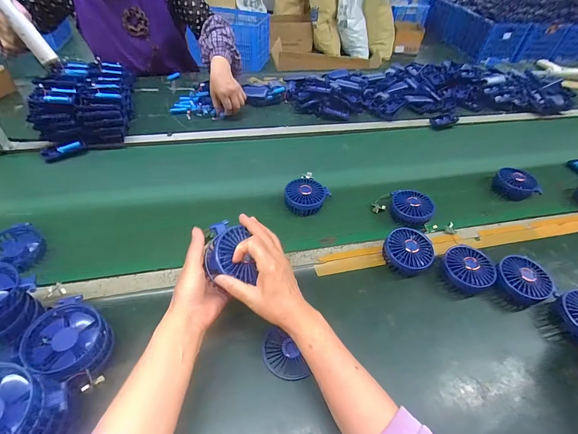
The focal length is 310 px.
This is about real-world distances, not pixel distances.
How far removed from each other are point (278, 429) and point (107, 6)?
1.160 meters

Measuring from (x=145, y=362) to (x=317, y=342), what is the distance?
0.647 feet

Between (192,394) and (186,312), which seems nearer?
(186,312)

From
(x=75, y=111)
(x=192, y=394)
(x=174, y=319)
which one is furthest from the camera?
(x=75, y=111)

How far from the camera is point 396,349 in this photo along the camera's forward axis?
0.497 meters

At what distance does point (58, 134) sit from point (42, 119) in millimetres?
44

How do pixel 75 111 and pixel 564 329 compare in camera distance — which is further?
pixel 75 111

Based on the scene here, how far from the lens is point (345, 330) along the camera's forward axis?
0.536 meters

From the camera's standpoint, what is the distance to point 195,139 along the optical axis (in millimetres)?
819

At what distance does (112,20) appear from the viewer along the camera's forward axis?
37.19 inches

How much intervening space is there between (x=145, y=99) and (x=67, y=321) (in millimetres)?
724

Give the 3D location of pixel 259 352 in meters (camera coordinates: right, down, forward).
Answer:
(-0.044, 0.201, 0.466)

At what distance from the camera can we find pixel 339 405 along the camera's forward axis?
0.376 m

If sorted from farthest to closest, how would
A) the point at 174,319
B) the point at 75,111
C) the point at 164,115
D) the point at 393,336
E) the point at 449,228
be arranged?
the point at 164,115
the point at 75,111
the point at 449,228
the point at 393,336
the point at 174,319

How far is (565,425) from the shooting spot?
44.7cm

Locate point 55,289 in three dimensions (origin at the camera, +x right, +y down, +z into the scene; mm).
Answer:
(-352, 109, 473)

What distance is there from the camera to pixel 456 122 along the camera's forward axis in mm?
949

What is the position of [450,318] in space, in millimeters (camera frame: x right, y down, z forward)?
(274, 173, 533)

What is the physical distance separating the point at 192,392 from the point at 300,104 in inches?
32.44

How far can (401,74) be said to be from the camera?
1.129m

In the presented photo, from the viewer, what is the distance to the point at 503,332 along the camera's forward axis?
525 millimetres

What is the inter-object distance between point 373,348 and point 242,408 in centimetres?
22.4
